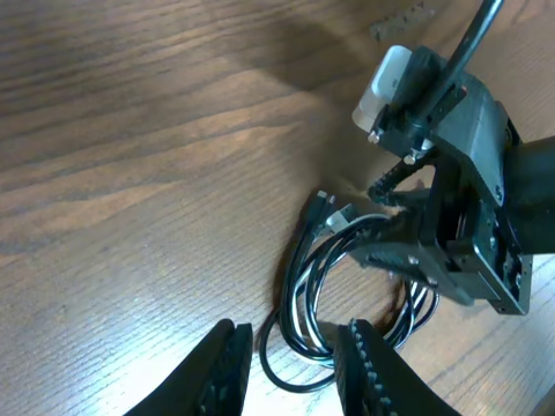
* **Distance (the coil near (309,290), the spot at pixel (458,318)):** 16 cm
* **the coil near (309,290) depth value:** 26 cm
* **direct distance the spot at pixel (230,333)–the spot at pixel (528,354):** 39 cm
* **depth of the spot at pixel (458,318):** 33 cm
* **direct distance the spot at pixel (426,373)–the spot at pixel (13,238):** 31 cm
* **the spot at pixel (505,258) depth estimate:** 17 cm
